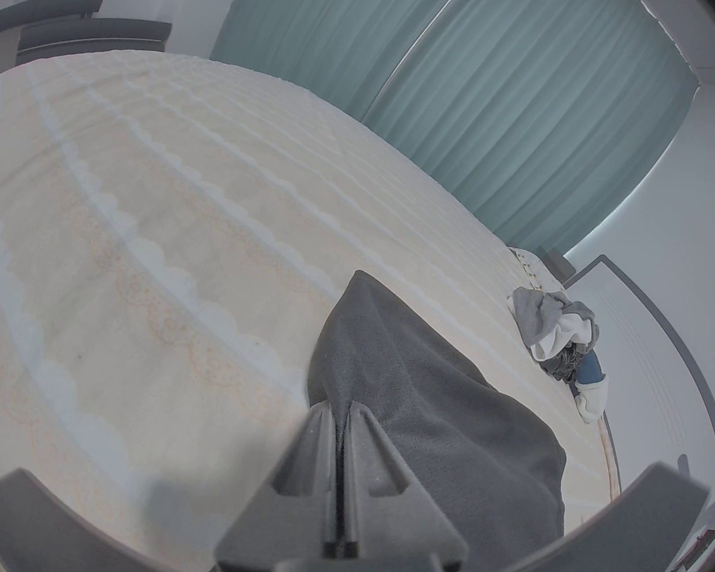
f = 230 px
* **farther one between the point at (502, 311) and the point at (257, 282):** point at (502, 311)
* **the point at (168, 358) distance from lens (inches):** 3
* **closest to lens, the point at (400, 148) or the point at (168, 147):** point at (168, 147)
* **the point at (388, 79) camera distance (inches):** 46
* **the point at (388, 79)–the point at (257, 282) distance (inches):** 67
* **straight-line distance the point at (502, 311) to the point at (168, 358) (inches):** 18
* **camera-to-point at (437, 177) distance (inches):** 57
